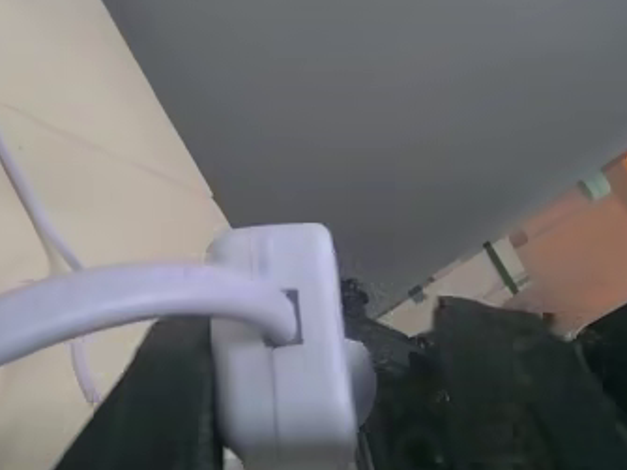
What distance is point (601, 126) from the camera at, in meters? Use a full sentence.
In camera coordinates, point (601, 126) has a depth of 0.849 meters.
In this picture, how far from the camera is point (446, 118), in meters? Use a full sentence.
In camera coordinates, point (446, 118) has a depth of 0.831 meters.
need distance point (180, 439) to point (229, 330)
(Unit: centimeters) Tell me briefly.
Straight-line distance, point (180, 439) to point (229, 330): 1.4 centimeters.
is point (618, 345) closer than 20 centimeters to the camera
yes
